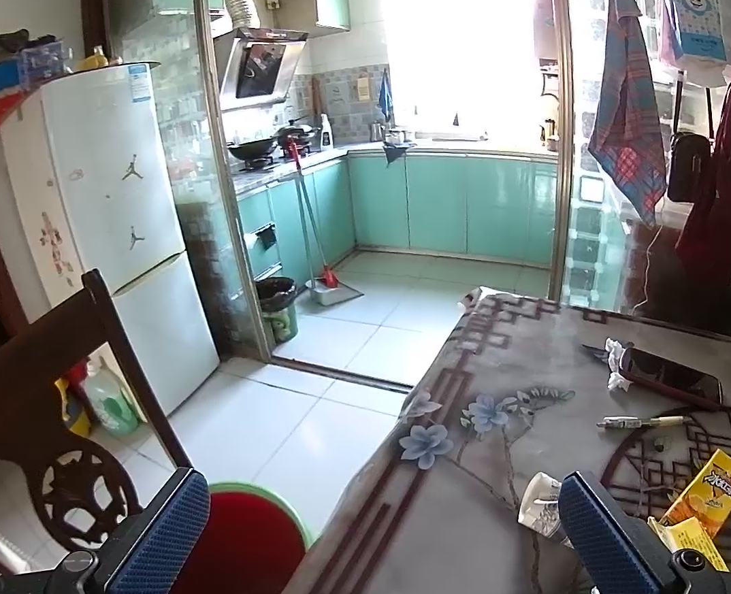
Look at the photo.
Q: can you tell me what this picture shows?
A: a gripper is held over a table with a floral cover, a phone, a pen and a yellow carton on it, with a white fridge and a kitchen with teal cabinets beyond.
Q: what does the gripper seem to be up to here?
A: probably tidying the table
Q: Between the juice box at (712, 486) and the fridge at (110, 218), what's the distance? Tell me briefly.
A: The distance of the juice box at (712, 486) from the fridge at (110, 218) is about 1.70 meters.
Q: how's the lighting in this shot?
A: bright, with the window blown out
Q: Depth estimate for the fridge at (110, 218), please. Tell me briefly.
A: Looking through the camera, the fridge at (110, 218) is about 1.30 meters away.
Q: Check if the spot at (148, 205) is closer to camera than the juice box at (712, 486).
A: nope
